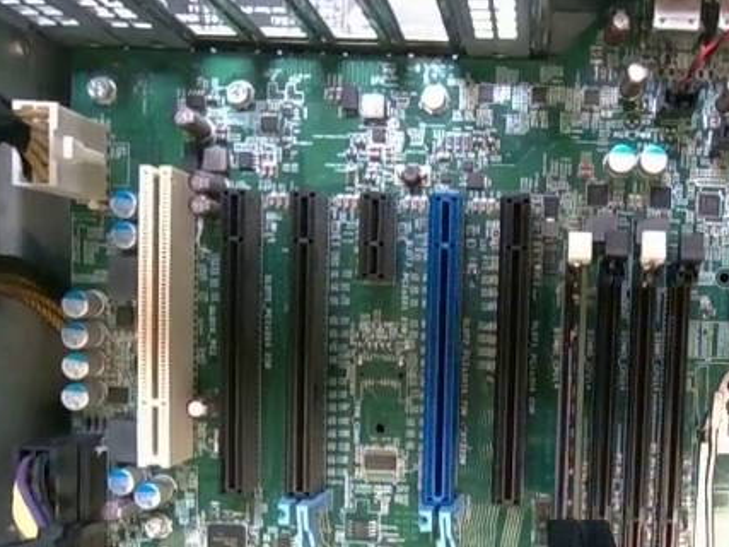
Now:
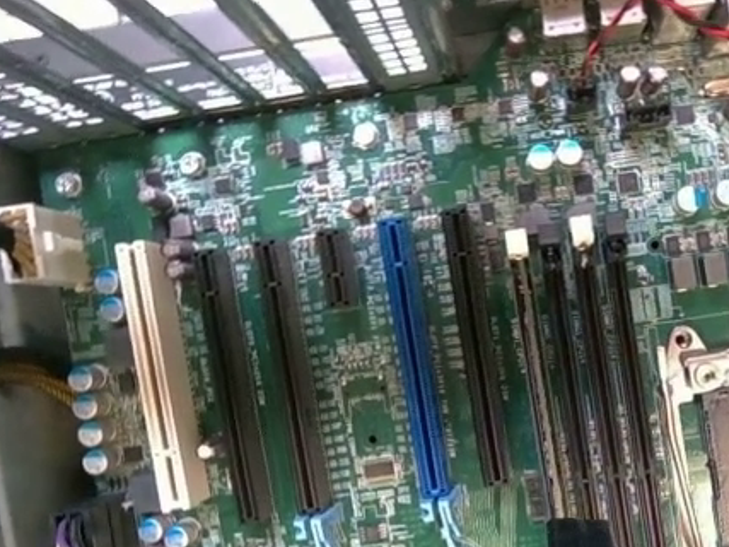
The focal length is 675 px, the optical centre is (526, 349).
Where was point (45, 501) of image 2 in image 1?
[11, 429]
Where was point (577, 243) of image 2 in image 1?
[645, 260]
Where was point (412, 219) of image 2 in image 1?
[468, 199]
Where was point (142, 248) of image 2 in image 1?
[169, 175]
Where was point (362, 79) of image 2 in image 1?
[444, 36]
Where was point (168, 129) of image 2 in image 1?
[221, 50]
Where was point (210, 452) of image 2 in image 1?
[202, 409]
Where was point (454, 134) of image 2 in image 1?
[531, 115]
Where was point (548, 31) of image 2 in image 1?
[659, 23]
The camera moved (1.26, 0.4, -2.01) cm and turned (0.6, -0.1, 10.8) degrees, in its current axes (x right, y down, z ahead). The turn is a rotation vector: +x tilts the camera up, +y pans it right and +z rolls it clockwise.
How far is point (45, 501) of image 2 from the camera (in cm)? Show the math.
Same point in image 1: (11, 429)
Lens distortion: too large to triangulate
Depth by eye ~ 21.0 cm
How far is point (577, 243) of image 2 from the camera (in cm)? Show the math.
Same point in image 1: (645, 260)
Lens distortion: small
Without the rotation = (645, 260) rotated by (-0.6, 0.1, -10.8) degrees = (628, 246)
Parallax in x = 628 - 577 = 51 px
Pixels from centre = 628 - 526 = 102 px
Depth = (focal length * move right - pixels from centre * move ahead) / parallax = (675 * 1.26 - 102 * (-2.01)) / 51 = (850.5 - (-205.02)) / 51 = 1055.52 / 51 = 20.7 cm
